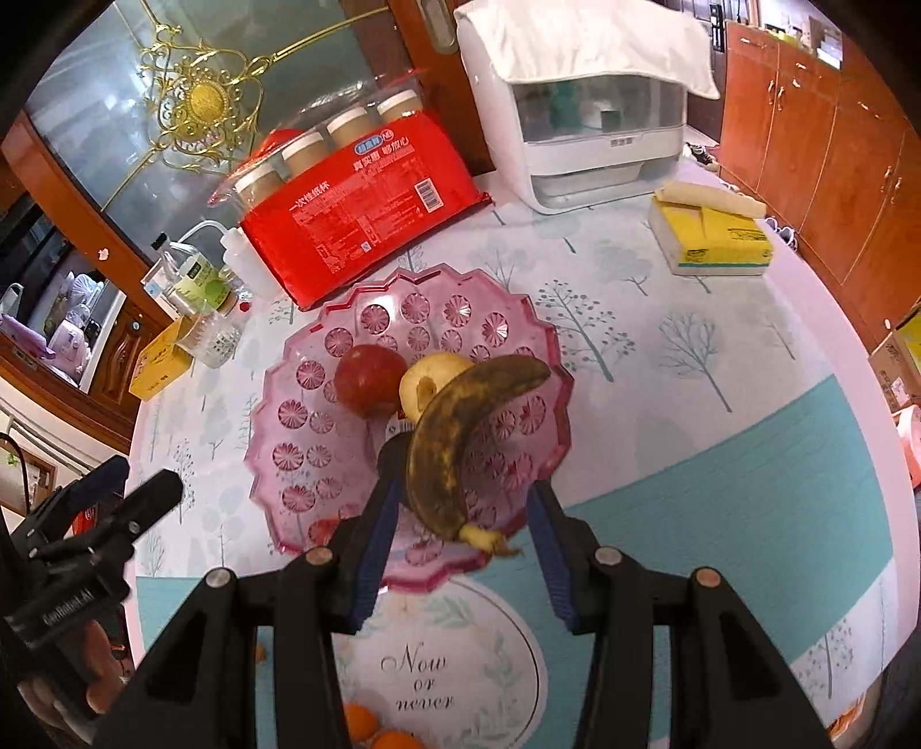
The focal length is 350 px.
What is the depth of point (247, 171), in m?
0.301
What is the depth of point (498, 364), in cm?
22.8
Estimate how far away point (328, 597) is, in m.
0.066
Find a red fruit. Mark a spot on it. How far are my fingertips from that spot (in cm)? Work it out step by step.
Where the fingertips would meet: pixel (464, 493), depth: about 12.9 cm
Red fruit: pixel (369, 373), depth: about 27.8 cm
Forward = object depth - fingertip depth = 27.8 - 12.9 = 14.9 cm
Right of the fingertips: about -7.6 cm
Down from the fingertips: about -5.6 cm
Straight-line distance = sqrt(forward^2 + right^2 + down^2) = sqrt(14.9^2 + (-7.6)^2 + (-5.6)^2) = 17.6 cm
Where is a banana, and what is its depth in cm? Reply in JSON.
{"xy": [478, 391], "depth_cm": 22.2}
